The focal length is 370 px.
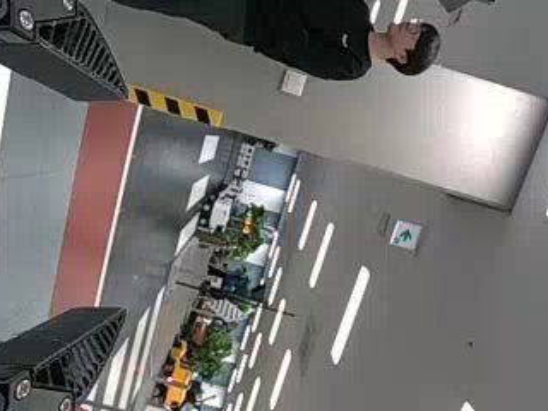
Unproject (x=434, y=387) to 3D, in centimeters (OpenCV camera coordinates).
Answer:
(112.5, 128.8, 263.3)

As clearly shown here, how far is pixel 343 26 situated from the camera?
1614 mm

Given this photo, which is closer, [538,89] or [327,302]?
[538,89]

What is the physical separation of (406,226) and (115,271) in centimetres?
283.1

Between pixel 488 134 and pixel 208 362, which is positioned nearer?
pixel 488 134

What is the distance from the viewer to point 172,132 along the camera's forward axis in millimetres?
4339

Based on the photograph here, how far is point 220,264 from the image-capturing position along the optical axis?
388.42 inches

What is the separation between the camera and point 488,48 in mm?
3167

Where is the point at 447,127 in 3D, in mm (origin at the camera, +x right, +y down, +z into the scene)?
(1034, -466, 2233)

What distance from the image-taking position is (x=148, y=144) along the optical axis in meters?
3.588

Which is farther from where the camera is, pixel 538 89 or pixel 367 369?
pixel 367 369

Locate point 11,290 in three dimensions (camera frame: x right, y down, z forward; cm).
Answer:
(-140.1, 45.3, 191.5)

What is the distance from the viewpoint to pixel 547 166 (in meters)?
2.145

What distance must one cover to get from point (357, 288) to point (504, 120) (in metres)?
2.880

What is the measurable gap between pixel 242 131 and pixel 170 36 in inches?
26.74

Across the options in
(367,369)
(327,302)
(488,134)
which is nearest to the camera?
(488,134)

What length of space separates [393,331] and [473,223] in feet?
4.324

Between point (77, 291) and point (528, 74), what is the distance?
3690 millimetres

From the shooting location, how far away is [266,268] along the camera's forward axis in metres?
10.344

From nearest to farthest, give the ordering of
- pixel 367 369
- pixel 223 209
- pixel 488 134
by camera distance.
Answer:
pixel 488 134 < pixel 367 369 < pixel 223 209

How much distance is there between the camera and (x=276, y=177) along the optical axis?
35.508ft

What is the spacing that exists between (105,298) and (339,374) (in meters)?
2.816

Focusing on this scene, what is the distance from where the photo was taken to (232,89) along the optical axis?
2.177 metres
